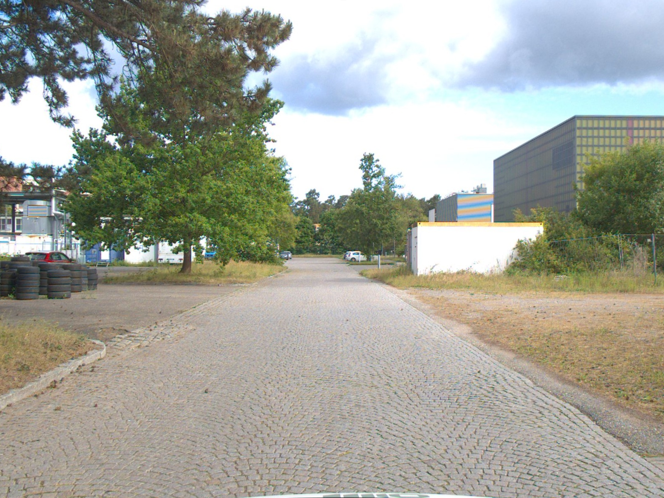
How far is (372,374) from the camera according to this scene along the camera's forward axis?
27.6 ft

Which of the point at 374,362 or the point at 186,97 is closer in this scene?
the point at 374,362

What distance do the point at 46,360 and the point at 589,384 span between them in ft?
21.7

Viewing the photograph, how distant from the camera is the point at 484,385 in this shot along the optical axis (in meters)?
7.55

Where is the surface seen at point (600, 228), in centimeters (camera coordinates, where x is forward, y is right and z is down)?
(3326, 1338, -100)

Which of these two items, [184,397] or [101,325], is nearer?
[184,397]

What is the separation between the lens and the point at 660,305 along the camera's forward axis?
17.8 metres

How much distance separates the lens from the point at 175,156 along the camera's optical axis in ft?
99.4

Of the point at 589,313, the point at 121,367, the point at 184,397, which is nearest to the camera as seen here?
the point at 184,397

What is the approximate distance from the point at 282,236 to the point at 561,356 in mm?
51760

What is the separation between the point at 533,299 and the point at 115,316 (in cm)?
1215

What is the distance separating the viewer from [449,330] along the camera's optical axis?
1301cm

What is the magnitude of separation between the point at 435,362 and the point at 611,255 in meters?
23.9

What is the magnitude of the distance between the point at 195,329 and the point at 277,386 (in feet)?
19.9

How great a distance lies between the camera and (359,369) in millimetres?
8710

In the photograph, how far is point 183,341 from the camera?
11.6 metres

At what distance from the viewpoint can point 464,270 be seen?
32.0 metres

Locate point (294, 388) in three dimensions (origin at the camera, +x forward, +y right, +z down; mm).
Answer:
(7581, -419, 1501)

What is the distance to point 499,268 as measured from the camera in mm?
32141

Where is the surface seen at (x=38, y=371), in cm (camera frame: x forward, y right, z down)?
(811, -353, 140)

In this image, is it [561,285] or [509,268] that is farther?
[509,268]

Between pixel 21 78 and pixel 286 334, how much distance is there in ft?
26.7

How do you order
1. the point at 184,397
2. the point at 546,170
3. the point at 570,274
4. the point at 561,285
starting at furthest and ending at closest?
1. the point at 546,170
2. the point at 570,274
3. the point at 561,285
4. the point at 184,397
